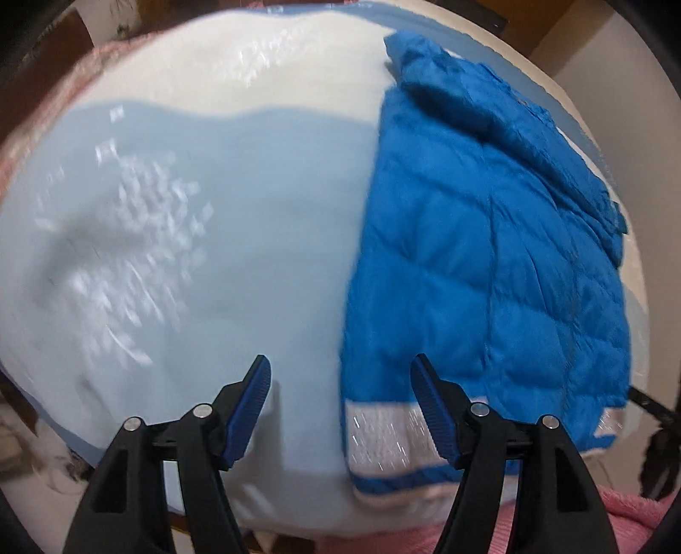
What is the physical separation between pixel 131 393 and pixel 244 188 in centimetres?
16.2

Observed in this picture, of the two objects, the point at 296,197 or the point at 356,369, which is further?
the point at 296,197

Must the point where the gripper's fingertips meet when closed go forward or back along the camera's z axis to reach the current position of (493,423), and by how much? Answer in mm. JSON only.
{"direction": "back", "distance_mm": 70}

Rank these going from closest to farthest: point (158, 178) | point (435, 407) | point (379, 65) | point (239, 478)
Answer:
point (435, 407), point (239, 478), point (158, 178), point (379, 65)

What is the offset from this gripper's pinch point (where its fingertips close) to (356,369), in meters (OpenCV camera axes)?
(0.007, 0.007, 0.002)

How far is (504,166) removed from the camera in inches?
7.62

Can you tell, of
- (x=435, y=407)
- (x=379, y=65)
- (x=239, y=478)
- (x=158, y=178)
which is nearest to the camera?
(x=435, y=407)

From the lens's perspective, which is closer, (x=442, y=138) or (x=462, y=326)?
(x=462, y=326)

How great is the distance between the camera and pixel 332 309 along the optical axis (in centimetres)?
16.1

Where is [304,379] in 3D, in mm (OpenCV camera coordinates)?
(-23, 53, 148)

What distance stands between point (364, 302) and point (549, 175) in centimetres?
26.6

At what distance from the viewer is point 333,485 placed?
5.10 inches

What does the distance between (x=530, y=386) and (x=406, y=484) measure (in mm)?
111

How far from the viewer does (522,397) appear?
0.143 meters

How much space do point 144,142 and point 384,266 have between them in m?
0.236

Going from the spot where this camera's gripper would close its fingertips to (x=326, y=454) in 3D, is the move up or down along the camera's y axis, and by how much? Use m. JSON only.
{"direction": "down", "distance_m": 0.065}

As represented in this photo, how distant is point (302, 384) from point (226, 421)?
8.1cm

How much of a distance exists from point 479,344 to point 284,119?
0.753 ft

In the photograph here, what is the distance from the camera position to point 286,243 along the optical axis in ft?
0.541

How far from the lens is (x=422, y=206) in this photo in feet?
0.532

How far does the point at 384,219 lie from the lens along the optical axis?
0.156 meters

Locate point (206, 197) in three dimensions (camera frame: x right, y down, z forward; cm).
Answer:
(-9.7, -6.5, 16.1)

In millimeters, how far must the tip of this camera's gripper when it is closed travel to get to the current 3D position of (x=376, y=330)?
23

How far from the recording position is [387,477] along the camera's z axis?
0.394 ft

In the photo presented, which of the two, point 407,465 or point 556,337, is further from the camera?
point 556,337

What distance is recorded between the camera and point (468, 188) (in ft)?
0.567

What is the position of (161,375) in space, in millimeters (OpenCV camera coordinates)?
(-112, 53, 129)
